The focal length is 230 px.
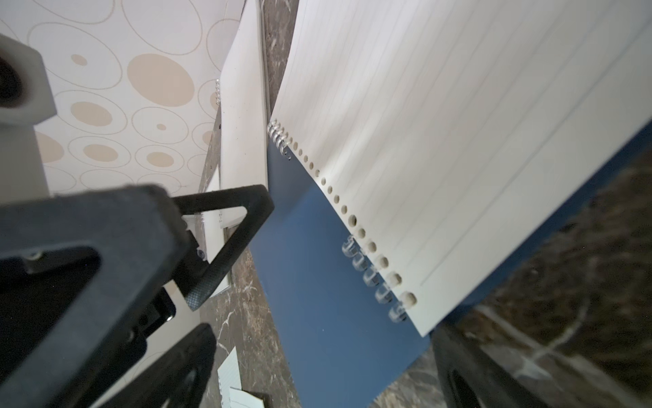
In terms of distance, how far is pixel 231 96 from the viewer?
0.348 m

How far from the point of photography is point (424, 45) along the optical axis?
0.101 metres

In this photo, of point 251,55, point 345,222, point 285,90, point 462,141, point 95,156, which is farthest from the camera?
point 95,156

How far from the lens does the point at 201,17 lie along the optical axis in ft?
1.214

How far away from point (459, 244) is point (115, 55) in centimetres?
55.4

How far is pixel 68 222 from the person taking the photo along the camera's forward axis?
0.045 meters

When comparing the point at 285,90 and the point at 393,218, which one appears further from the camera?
the point at 285,90

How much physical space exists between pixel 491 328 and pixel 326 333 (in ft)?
0.341

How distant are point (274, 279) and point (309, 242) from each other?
7.8cm

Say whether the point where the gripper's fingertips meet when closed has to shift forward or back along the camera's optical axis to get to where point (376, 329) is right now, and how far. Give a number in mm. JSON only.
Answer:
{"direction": "forward", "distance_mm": 26}

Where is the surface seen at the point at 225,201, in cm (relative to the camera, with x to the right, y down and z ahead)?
(-5.5, -0.1, 12.8)

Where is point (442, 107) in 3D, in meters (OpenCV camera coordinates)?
(0.049, -0.037, 0.094)

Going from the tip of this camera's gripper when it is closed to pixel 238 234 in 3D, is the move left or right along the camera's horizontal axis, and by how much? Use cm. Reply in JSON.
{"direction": "left", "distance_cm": 4.9}

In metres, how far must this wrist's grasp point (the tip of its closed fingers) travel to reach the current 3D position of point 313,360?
0.094

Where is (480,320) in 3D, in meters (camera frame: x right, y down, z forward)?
(0.058, 0.041, 0.085)

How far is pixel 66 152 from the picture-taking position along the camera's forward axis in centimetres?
49.8

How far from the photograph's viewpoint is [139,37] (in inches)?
14.59

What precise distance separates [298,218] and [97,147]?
0.599 meters

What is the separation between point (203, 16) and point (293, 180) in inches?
14.03

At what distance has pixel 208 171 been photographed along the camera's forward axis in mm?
546

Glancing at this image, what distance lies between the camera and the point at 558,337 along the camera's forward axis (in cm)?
6.9

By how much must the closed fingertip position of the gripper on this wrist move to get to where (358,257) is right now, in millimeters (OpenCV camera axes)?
(19, -21, 38)

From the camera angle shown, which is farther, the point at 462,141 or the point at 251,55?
the point at 251,55

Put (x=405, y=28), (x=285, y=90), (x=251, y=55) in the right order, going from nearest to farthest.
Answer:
1. (x=405, y=28)
2. (x=285, y=90)
3. (x=251, y=55)

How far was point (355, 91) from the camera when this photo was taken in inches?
5.38

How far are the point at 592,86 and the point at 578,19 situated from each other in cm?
1.9

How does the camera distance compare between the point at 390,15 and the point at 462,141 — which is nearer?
the point at 462,141
